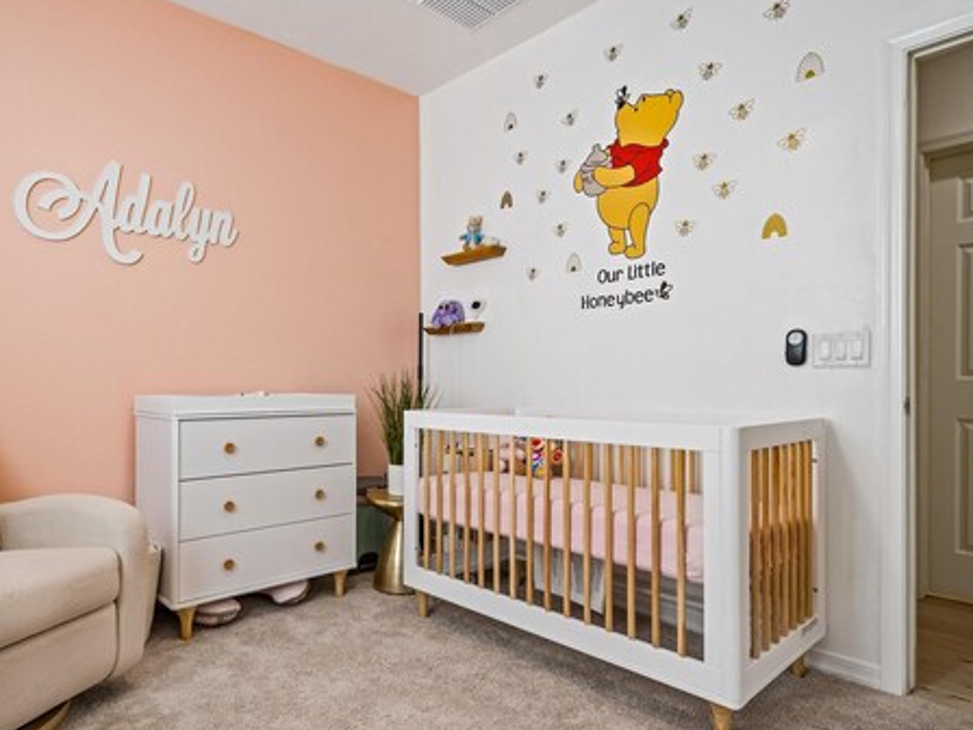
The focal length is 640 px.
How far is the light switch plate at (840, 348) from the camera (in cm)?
204.7
